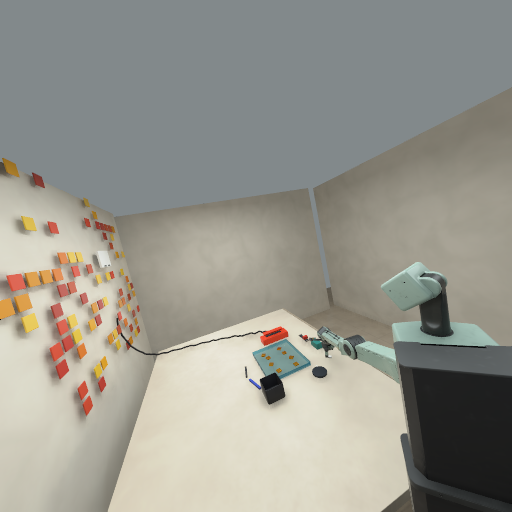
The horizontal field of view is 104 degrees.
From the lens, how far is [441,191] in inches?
80.68

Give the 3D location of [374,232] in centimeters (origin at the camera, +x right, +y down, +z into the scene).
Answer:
(172.9, -34.3, 289.0)

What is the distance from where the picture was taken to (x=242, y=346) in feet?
6.320

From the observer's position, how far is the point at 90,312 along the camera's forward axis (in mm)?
1585

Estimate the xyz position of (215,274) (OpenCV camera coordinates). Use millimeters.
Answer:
(-676, 309, 3304)

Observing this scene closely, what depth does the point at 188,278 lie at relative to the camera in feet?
10.409

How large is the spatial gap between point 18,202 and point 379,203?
3.467 meters

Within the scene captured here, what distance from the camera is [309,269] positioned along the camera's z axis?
3868 mm

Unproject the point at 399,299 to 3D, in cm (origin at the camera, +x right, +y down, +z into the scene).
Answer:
(40.2, 12.2, 55.5)

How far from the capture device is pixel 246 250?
3.460 metres

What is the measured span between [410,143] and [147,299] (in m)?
3.949

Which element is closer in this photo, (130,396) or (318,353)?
(318,353)

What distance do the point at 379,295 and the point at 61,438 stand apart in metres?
3.578

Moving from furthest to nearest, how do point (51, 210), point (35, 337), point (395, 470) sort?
point (51, 210) → point (35, 337) → point (395, 470)

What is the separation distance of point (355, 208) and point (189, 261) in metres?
2.754

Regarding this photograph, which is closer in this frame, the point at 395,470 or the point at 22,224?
the point at 395,470

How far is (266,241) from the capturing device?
357.2 centimetres

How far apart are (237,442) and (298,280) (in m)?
2.963

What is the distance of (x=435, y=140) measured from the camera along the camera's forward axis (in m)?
1.999

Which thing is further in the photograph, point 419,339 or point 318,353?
point 318,353

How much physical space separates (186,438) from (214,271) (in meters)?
2.342

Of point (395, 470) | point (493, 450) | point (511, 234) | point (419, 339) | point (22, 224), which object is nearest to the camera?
point (493, 450)

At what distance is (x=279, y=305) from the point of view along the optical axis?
3687 mm
